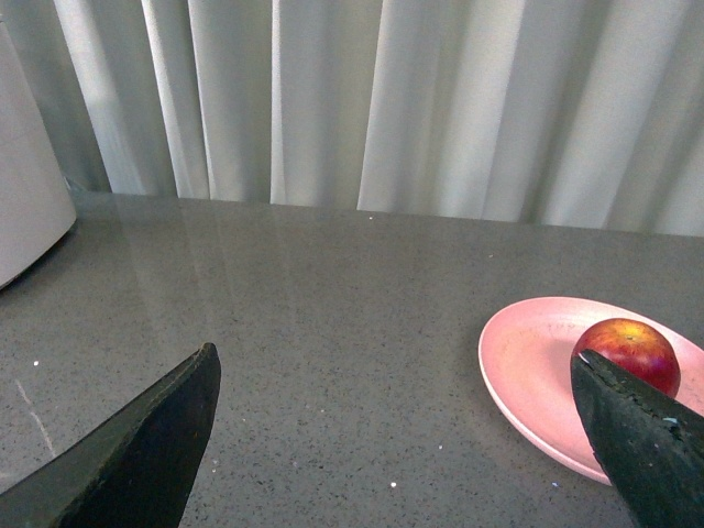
(1) After a top-bottom mirror of this image, would the part of the plate seen at (526,341) sit in the left or right half?
Solution: right
(2) To get rid of the apple seen at (627,341) with a single half-width crop, which side should I cut away, left or right?
Solution: right
(3) Suppose the lens faces north horizontally: is the plate seen at (526,341) more to the west or east of the image centre?
Solution: east
